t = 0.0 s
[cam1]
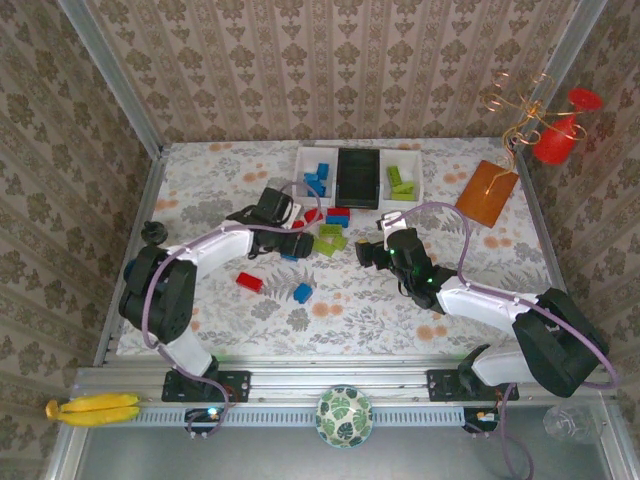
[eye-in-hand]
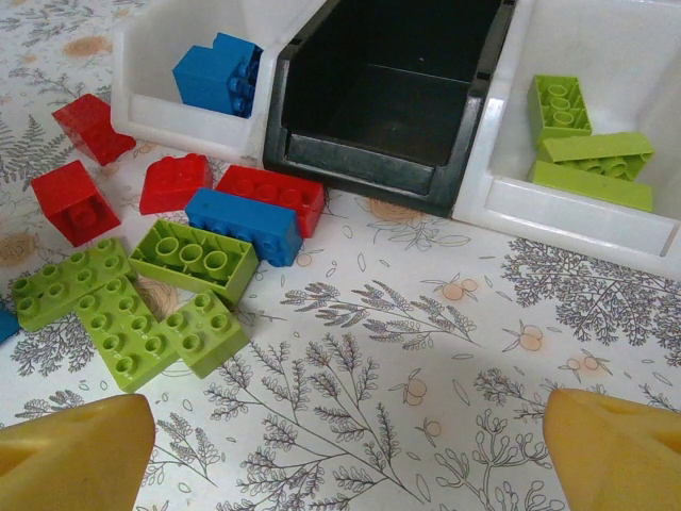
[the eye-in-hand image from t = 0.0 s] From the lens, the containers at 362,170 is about 0.245 m away.
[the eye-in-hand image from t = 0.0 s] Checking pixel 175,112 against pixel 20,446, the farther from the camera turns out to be pixel 175,112.
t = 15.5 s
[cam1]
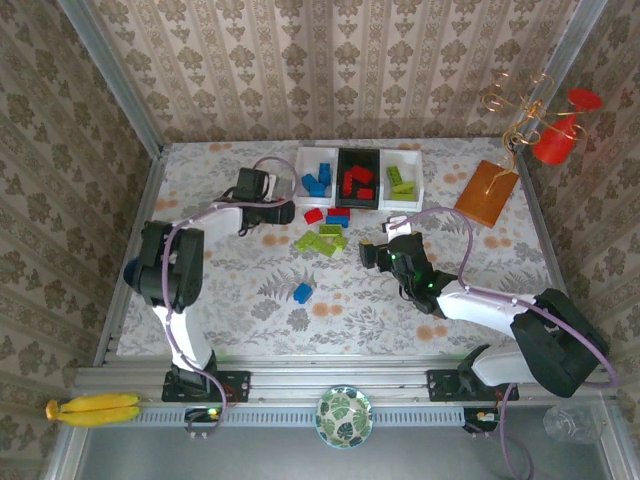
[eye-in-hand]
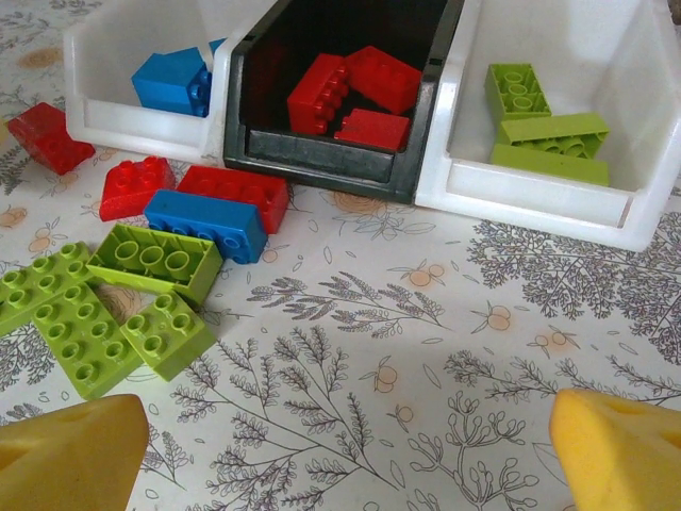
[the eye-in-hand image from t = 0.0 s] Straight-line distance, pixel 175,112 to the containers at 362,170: 0.134 m.
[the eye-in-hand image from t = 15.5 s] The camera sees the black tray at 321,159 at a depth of 0.245 m.
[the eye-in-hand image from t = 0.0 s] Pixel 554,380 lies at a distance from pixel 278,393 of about 0.139 m.
